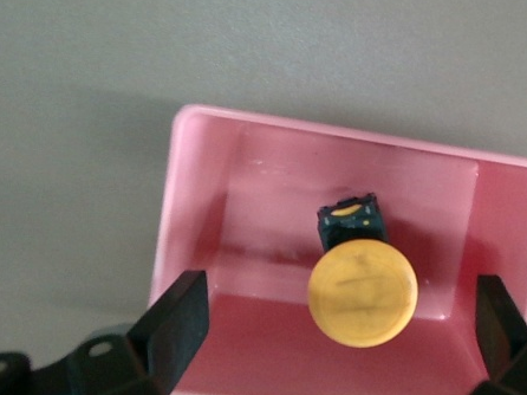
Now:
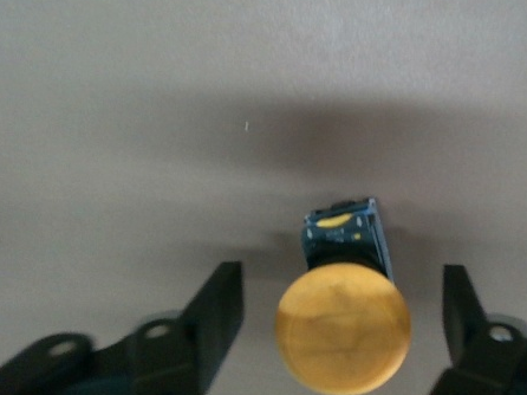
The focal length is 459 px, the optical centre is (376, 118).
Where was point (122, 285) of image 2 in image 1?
out of view
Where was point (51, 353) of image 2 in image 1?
on the gripper
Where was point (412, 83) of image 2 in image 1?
out of view
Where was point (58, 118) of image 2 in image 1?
out of view
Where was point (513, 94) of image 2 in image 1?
out of view
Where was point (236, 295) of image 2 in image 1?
on the gripper
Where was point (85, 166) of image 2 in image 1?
out of view
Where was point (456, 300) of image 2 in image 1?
on the gripper
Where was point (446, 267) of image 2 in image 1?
on the gripper
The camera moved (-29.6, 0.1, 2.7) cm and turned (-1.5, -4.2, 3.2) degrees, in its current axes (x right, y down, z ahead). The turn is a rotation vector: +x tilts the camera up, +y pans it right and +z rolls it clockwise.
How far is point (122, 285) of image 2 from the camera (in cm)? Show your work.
Same point in image 1: out of view, so can't triangulate
Depth by eye ~ 20.4 cm
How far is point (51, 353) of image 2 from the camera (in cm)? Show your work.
Same point in image 1: it moves with the camera, so can't triangulate
Depth by eye ~ 9.8 cm
